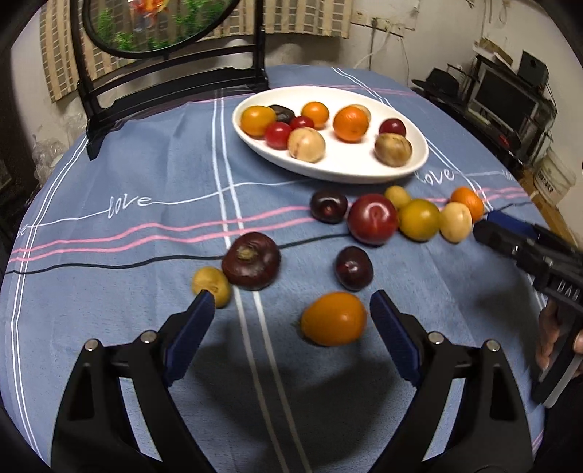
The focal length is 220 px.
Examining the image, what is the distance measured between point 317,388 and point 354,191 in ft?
0.584

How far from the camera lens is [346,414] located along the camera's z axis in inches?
4.02

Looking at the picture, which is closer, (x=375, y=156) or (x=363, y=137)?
(x=375, y=156)

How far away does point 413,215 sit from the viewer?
0.172 meters

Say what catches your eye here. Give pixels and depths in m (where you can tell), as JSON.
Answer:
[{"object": "white plate", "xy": [329, 174], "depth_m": 0.189}, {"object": "orange fruit", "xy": [333, 319], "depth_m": 0.115}, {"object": "small yellow fruit", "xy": [211, 286]}]

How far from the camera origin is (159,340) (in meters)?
0.067

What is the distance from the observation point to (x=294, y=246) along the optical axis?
17.6 cm

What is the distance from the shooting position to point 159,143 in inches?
9.93

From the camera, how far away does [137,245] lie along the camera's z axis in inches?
6.43

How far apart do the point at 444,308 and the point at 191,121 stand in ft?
1.303

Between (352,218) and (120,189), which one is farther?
(120,189)

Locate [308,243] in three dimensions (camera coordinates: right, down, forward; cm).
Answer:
(1.3, 1.0, 17.8)

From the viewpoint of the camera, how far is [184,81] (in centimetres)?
30.9

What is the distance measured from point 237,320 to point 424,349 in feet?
0.384

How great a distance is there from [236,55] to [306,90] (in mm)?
753

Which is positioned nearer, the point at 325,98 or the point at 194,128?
the point at 194,128

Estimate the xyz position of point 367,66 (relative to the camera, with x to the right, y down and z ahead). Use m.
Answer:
(0.395, -0.856, 0.888)

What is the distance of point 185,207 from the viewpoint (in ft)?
0.642
